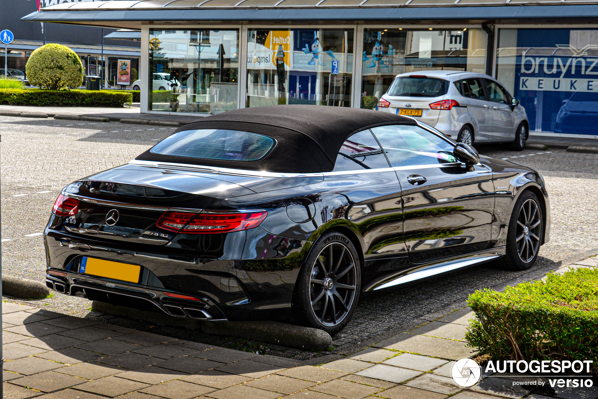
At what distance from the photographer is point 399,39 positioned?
22141mm

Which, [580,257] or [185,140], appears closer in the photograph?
[185,140]

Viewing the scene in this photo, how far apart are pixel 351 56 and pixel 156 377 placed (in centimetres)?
2018

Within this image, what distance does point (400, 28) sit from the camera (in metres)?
22.0

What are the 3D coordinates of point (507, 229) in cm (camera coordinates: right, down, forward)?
(186, 27, 605)

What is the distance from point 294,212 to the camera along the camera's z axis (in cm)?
410

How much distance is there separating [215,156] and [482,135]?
37.2 ft

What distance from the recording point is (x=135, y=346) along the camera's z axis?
159 inches

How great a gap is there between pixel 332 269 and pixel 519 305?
1228 mm

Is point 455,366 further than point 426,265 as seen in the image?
No

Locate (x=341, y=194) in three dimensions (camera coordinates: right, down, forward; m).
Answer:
(0.28, -0.03, 4.45)

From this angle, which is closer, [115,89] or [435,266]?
[435,266]

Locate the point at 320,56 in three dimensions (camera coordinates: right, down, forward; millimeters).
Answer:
(733, -4897, 23344)

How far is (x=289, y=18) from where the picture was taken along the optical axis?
70.1 ft

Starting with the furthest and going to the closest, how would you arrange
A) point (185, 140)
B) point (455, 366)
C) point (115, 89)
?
point (115, 89) → point (185, 140) → point (455, 366)

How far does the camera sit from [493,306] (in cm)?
370

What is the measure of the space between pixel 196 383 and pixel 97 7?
23.6 metres

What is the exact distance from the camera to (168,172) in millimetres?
4309

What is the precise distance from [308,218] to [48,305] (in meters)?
2.13

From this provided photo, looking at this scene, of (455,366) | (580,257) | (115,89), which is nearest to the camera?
(455,366)

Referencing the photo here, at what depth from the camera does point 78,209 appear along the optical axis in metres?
4.21

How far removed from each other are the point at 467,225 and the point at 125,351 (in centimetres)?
292

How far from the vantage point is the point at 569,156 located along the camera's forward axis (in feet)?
52.3
